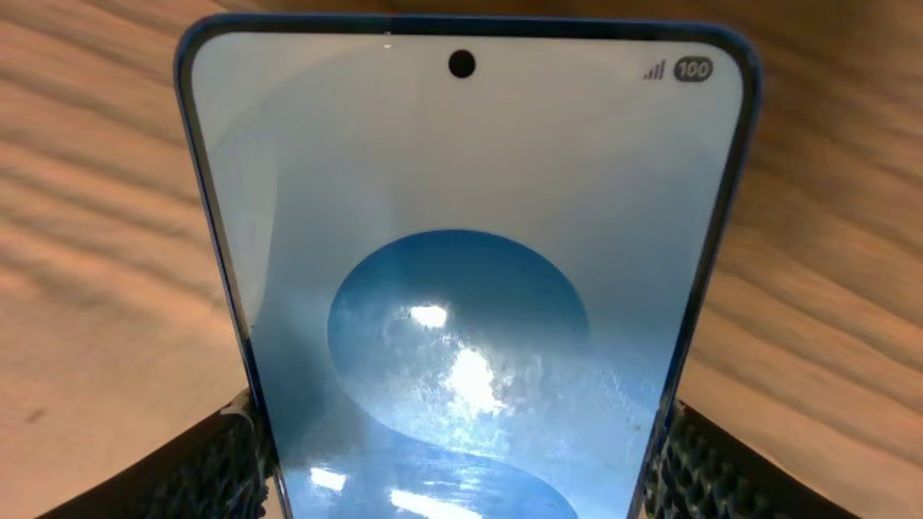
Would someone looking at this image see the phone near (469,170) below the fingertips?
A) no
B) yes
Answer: A)
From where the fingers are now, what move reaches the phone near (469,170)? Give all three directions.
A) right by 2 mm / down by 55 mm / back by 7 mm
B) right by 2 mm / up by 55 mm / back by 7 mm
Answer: B)
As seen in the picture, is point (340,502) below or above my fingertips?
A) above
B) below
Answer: B)
